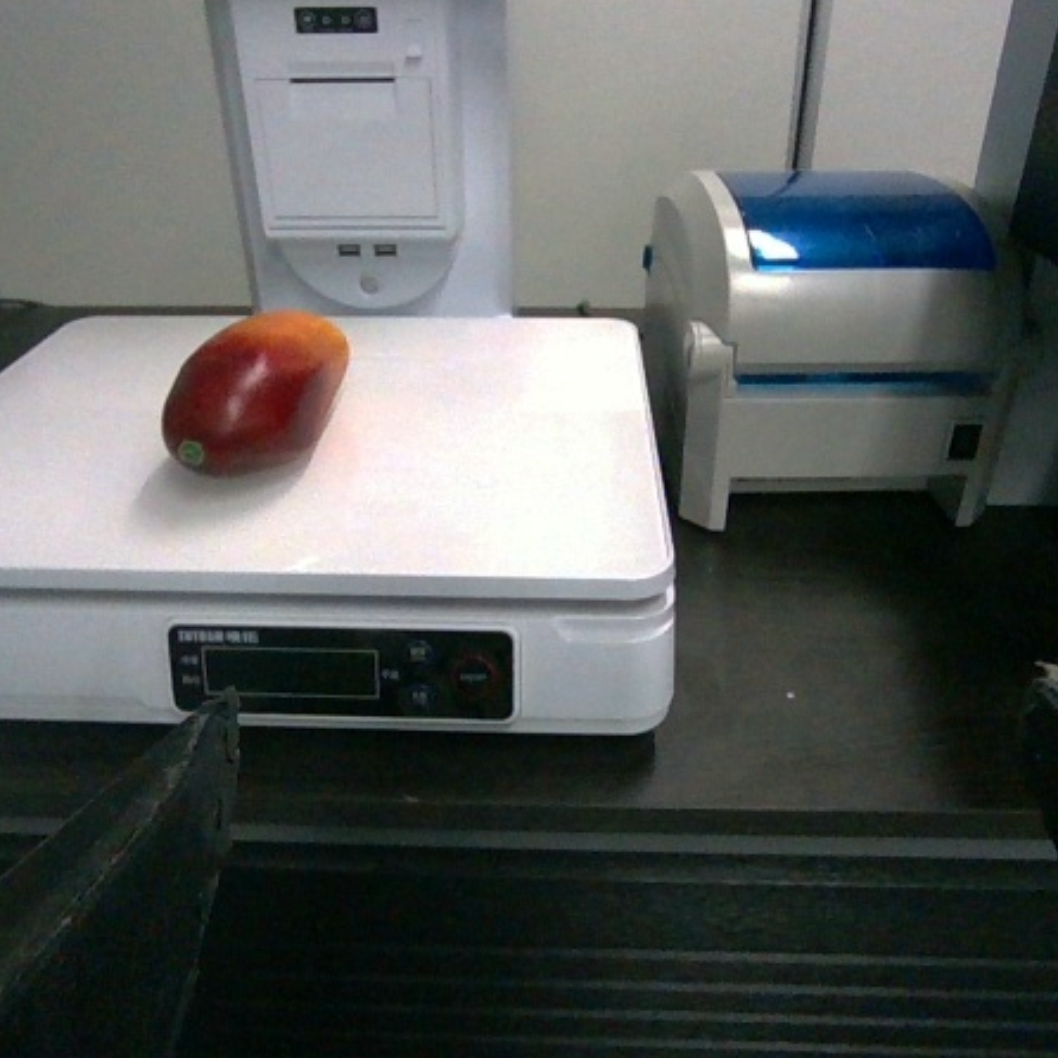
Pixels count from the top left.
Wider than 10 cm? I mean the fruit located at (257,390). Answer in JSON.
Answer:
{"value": false}
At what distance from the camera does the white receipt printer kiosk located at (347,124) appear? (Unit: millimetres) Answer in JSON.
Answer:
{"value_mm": 571}
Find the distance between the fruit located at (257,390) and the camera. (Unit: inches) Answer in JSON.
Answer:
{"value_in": 15.2}
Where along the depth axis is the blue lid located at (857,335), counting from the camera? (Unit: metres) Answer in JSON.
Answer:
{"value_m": 0.483}
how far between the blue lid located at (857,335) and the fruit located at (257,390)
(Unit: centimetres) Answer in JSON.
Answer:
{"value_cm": 29.5}
